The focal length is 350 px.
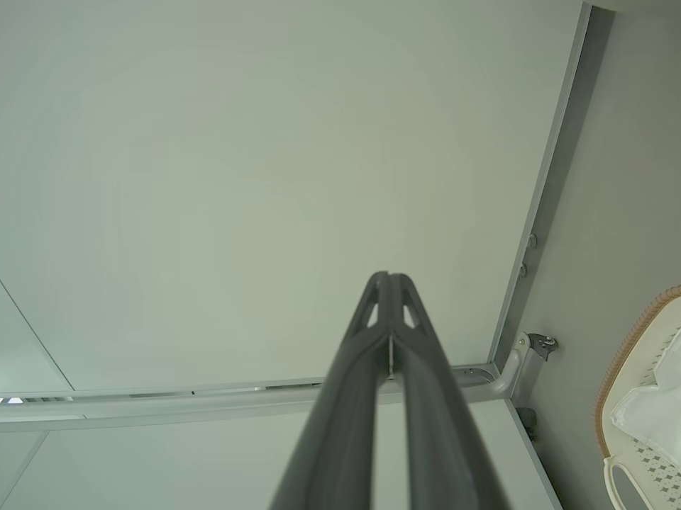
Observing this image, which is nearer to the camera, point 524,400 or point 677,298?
point 677,298

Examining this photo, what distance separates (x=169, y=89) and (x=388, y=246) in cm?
50.1

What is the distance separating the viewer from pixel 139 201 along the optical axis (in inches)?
27.65

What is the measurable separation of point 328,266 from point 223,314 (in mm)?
279

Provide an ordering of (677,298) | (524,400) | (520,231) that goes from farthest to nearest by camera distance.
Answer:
1. (524,400)
2. (520,231)
3. (677,298)

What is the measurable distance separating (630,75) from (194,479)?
45.07 inches

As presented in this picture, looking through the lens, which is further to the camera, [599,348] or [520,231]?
[520,231]

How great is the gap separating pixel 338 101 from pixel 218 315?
558 mm

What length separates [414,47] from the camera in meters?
0.585

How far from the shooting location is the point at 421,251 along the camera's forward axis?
79.5cm

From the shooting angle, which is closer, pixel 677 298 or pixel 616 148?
pixel 677 298

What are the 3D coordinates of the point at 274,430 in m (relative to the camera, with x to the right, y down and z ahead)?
(-0.155, 0.420, 0.853)

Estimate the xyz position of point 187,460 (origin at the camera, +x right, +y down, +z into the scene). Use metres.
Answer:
(-0.336, 0.455, 0.802)

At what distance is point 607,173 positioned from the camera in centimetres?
59.8

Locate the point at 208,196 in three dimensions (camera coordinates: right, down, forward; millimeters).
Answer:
(-253, -113, 703)

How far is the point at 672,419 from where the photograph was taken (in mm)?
402

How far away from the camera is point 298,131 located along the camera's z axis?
0.647m

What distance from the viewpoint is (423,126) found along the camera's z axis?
0.652 m

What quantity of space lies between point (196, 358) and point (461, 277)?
70.3 centimetres

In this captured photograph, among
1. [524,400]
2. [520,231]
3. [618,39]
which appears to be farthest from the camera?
[524,400]

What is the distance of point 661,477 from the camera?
0.398 metres

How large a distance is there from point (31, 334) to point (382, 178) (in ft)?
2.902

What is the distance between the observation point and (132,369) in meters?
0.944
